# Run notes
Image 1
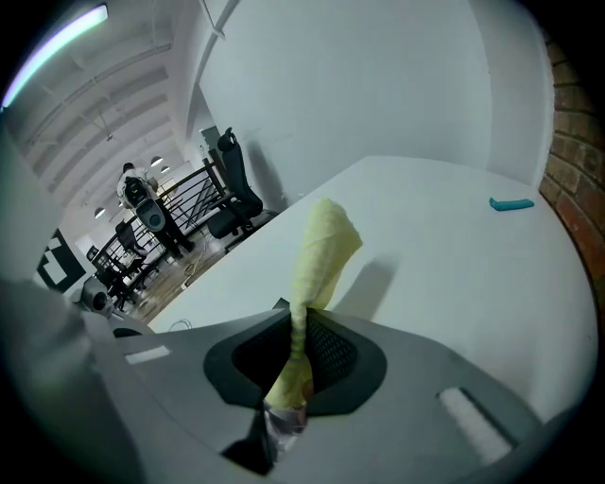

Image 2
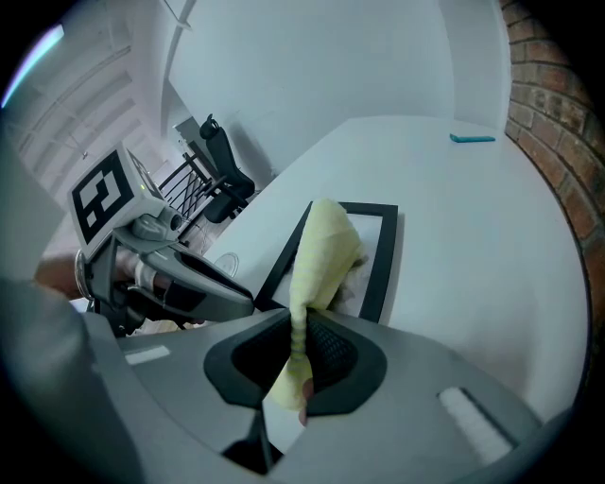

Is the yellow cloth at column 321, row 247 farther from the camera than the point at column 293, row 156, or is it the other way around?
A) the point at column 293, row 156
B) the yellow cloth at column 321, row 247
A
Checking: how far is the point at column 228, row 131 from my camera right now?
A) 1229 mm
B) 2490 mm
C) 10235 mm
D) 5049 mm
A
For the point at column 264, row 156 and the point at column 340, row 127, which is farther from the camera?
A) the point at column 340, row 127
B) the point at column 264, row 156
B
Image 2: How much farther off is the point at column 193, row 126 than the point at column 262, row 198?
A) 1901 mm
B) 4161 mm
A
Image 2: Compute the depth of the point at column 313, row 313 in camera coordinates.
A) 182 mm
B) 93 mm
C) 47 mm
B
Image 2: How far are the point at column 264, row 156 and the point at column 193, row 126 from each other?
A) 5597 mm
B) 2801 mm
B
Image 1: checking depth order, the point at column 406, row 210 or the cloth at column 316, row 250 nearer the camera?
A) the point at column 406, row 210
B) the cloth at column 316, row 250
B
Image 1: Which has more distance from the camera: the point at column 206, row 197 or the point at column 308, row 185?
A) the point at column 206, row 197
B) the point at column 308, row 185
A
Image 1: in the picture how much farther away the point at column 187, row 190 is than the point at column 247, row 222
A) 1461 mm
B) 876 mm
A
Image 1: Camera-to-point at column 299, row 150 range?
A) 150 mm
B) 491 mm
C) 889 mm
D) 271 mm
C
